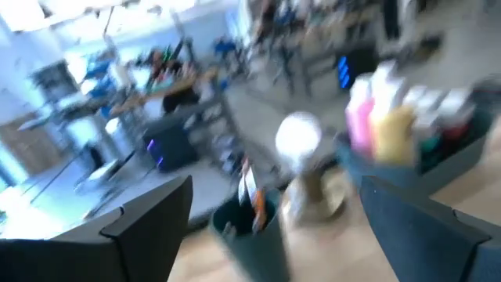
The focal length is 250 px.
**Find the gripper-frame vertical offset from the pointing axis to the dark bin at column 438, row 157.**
down by 8.4 cm

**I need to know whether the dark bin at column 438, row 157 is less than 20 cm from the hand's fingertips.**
no

